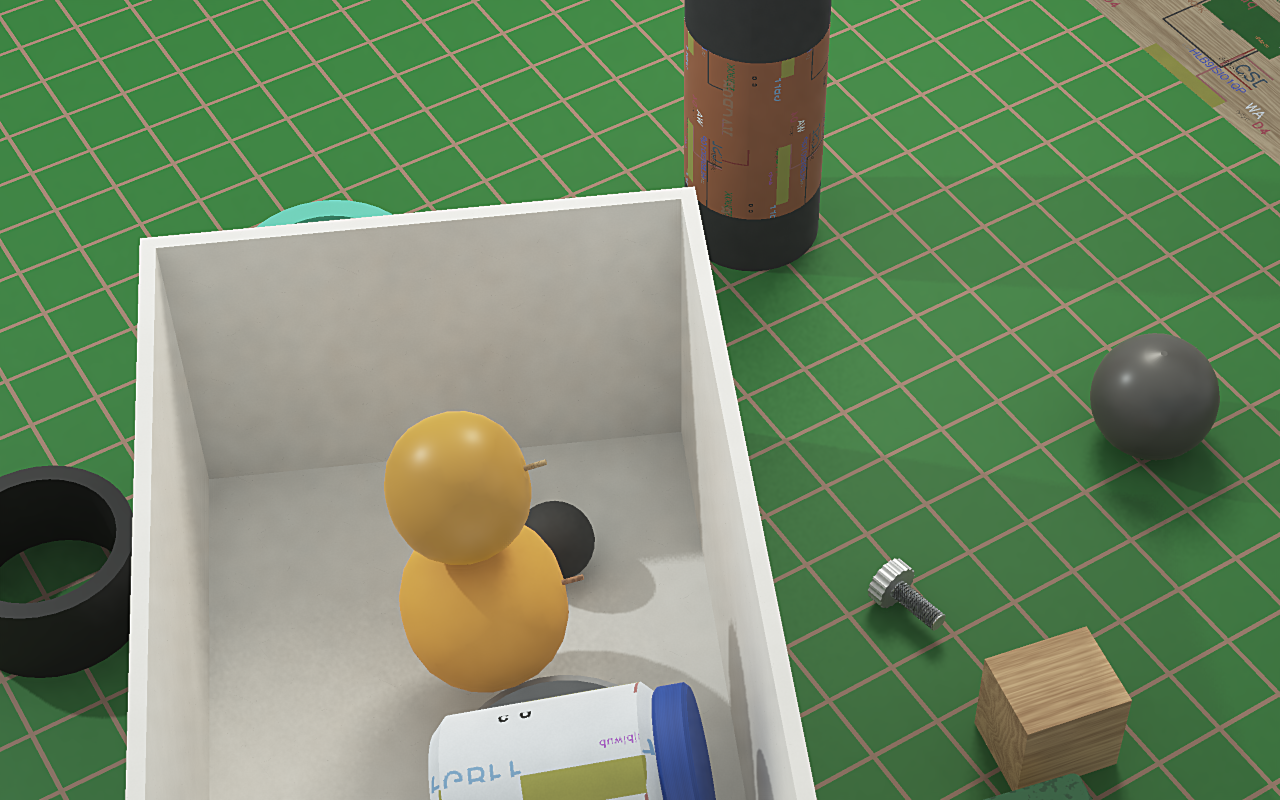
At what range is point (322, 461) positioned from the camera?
1232mm

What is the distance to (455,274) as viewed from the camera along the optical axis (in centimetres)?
114.3

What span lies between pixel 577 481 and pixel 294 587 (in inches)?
6.07

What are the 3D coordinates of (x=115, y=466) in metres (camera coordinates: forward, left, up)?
(1.242, 0.272, -0.035)

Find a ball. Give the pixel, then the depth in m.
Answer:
(1155, 396), 1.189 m

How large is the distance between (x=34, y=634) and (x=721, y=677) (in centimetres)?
32.6

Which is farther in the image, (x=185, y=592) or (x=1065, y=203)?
(x=1065, y=203)

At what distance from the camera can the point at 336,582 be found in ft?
3.89

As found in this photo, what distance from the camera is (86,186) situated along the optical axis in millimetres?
1384

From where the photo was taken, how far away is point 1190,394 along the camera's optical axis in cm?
119.1

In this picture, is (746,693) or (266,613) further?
(266,613)

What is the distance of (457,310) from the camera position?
116.2cm

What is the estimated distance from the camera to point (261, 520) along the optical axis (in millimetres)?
1213

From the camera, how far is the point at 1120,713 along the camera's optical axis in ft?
3.54

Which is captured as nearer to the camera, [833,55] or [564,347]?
[564,347]

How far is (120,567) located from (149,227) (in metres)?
0.29

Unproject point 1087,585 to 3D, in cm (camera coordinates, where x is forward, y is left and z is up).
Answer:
(118.2, -22.1, -9.2)

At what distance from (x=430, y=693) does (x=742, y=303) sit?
0.30 metres
